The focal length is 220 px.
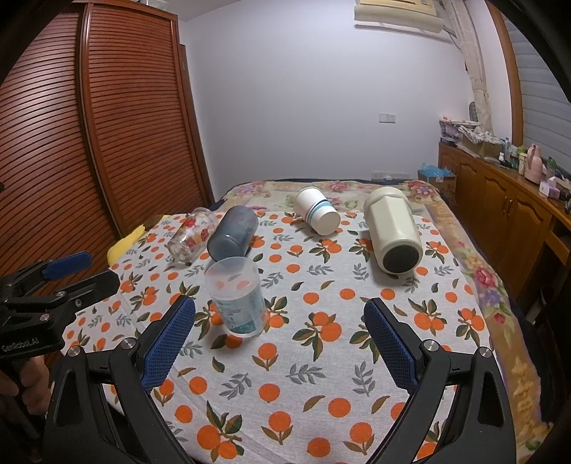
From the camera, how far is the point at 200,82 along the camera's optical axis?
1.845 metres

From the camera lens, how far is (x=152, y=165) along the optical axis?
37.02 inches

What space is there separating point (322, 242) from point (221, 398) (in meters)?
0.296

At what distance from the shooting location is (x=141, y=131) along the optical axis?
826mm

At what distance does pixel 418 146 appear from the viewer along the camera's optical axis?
5.761 ft

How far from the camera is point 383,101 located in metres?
1.621

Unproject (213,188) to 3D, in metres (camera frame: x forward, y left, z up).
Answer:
(2.528, 0.795, 0.585)

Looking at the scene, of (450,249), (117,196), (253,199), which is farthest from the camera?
(253,199)

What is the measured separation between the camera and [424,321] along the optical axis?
0.214 m

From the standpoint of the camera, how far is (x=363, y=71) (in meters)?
1.507

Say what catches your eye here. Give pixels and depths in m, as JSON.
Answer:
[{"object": "frosted plastic cup", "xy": [237, 296], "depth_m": 0.203}]

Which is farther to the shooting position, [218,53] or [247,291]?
[218,53]

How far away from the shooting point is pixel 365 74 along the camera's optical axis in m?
1.519

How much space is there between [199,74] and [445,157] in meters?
2.679

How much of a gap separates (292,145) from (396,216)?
200.2cm

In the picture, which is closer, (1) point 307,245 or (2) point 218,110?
(1) point 307,245

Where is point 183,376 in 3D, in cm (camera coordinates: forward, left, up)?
(19.3, 10.8, -15.5)

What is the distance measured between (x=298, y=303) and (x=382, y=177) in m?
2.162
